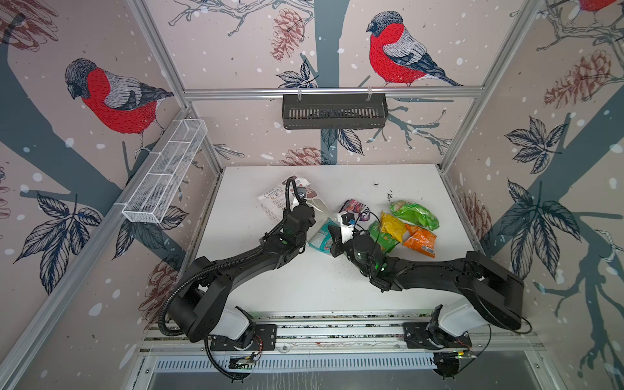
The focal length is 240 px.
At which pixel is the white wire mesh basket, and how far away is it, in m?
(167, 165), 0.811 m
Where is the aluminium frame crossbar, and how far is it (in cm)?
(188, 91), 93.7 cm
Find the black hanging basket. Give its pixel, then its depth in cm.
(312, 113), 107.0 cm
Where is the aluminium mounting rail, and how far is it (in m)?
(321, 329), 0.774 m
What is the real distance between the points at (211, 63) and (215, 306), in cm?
85.1
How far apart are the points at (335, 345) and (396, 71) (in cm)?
98.6
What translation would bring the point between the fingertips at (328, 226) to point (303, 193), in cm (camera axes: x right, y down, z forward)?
-8.1, -11.6, -8.1
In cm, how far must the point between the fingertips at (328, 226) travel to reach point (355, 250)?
20.3
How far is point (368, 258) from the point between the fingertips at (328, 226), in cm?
22.0
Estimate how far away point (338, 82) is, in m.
0.947
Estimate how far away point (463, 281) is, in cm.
45.5
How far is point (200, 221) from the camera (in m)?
1.088
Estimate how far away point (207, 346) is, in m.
0.709
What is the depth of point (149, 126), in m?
0.794
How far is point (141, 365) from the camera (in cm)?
70.9
